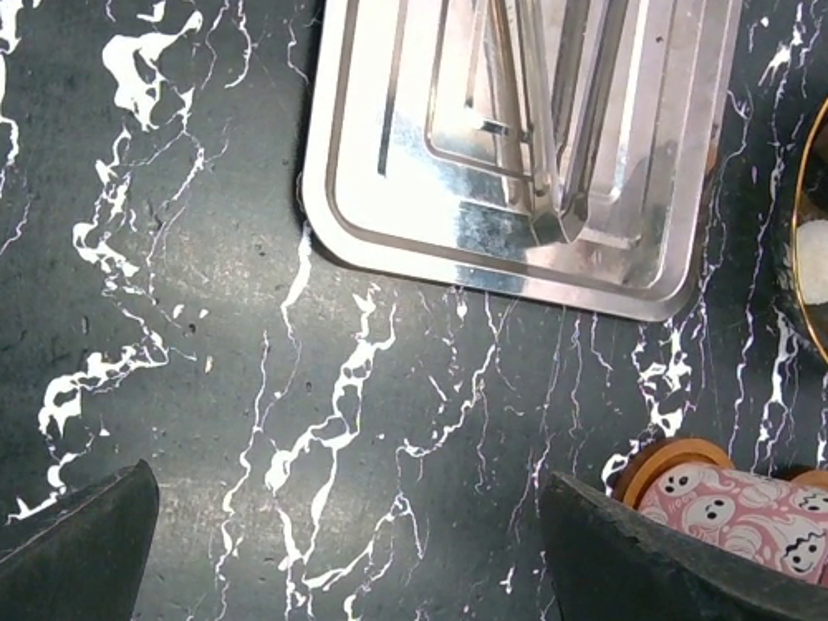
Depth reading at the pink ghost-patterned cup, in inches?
Roughly 12.0 inches.
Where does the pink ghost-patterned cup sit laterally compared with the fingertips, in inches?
8.7 inches right.
